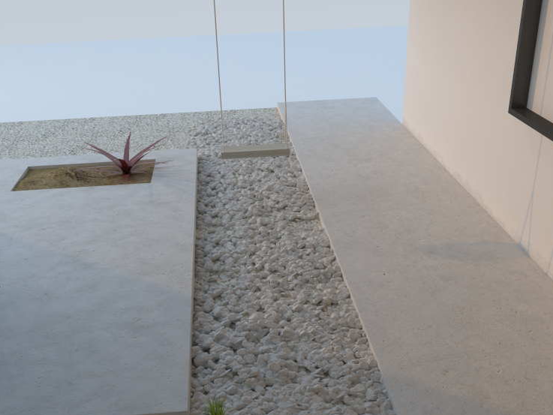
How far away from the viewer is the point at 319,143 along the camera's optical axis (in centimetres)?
584

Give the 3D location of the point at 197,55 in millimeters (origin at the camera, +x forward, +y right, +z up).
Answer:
(13734, -1606, 3069)

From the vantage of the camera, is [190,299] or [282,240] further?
[282,240]

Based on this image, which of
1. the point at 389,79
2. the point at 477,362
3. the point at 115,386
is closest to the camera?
the point at 115,386

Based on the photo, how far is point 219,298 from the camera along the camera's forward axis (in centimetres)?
355

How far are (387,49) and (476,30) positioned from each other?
9.47 metres

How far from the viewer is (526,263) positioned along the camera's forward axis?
3713 mm

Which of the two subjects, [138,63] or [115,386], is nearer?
[115,386]

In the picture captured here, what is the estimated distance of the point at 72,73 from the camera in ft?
40.9

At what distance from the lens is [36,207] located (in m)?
4.52

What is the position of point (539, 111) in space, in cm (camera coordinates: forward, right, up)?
(358, 139, 50)

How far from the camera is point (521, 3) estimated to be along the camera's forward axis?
3.80m

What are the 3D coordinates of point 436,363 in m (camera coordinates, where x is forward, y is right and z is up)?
(2.88, 0.70, -0.69)

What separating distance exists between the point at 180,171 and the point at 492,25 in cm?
240

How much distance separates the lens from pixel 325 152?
221 inches

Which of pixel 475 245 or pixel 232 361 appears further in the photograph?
pixel 475 245

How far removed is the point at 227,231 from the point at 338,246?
75 cm

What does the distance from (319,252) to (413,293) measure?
0.75 m

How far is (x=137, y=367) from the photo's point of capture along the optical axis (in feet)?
9.21

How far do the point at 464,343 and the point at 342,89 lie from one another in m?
8.03

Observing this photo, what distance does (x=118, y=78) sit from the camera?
12.0m

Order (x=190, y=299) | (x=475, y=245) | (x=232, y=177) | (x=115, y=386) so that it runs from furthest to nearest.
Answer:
(x=232, y=177)
(x=475, y=245)
(x=190, y=299)
(x=115, y=386)

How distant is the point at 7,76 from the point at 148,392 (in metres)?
11.3
